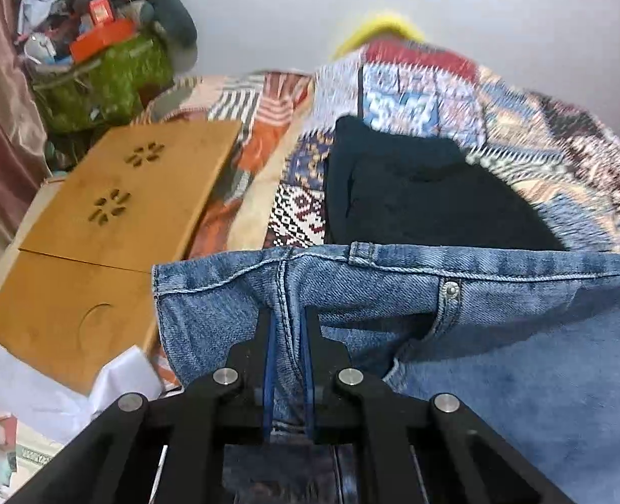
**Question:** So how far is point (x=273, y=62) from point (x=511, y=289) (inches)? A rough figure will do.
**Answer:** ~56 inches

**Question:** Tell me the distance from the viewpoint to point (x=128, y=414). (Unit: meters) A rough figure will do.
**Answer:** 0.06 meters, roughly.

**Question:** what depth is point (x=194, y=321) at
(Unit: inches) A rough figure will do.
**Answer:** I'd estimate 5 inches.

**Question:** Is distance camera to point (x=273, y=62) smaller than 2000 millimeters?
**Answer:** yes

